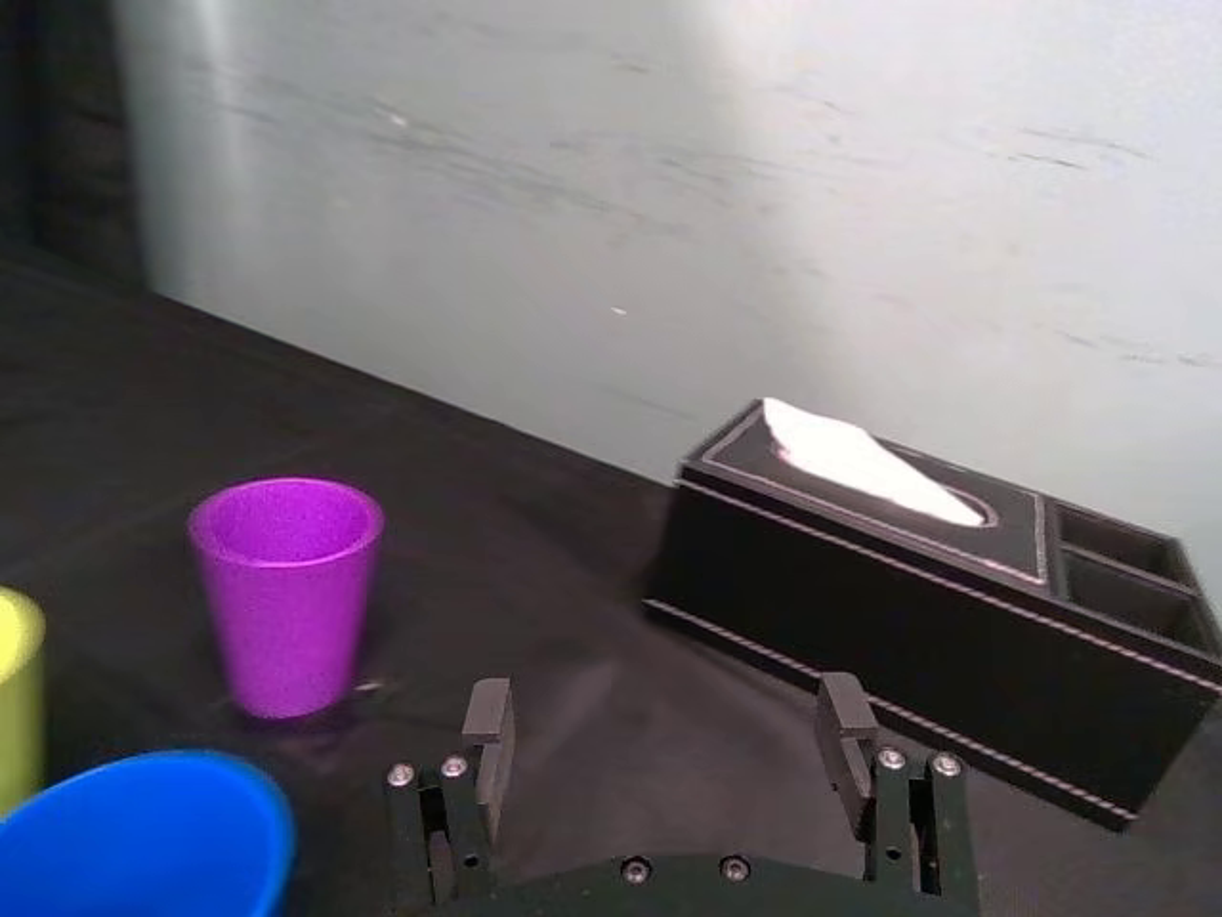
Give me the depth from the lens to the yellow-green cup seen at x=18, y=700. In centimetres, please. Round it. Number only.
21
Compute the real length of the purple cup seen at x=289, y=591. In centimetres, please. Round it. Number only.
10
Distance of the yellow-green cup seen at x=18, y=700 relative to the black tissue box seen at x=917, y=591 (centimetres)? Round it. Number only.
32
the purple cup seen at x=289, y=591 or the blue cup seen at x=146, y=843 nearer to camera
blue cup
